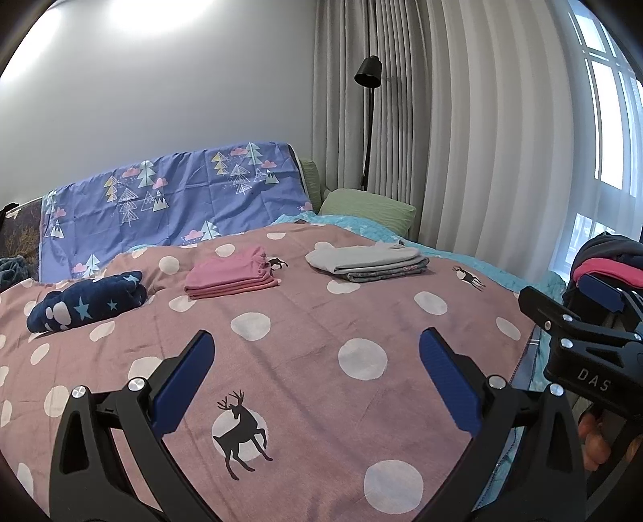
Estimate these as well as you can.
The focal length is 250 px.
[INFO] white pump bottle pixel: not found
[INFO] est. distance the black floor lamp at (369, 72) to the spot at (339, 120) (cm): 53
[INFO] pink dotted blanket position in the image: (305, 329)
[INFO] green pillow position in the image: (369, 208)
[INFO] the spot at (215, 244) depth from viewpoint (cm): 82
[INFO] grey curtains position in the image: (462, 140)
